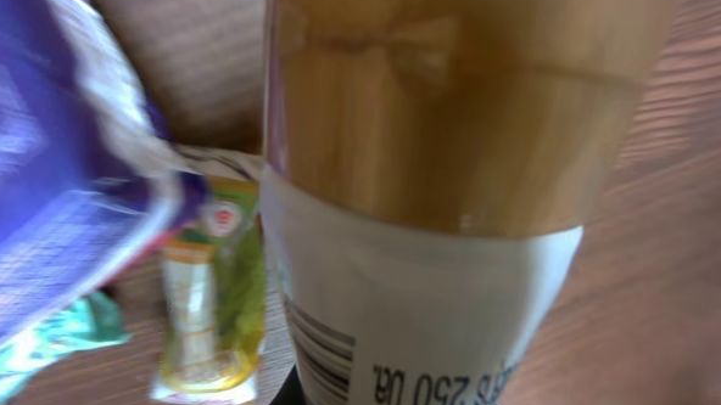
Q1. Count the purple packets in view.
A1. There is one purple packet.

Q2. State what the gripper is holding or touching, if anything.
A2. Possibly the white-labelled container; contact isn't clear.

Q3. Which of the teal packet at (48, 348) and the spot at (104, 232) is at the greater distance from the camera?
A3. the teal packet at (48, 348)

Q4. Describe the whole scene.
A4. A container with an amber-brown upper part and a white label fills the middle of the view, close to the camera. To its left, a purple packet, a yellow-green packet and a teal wrapper lie on a brown wood-like surface. The right side of the surface is mostly bare and blurry.

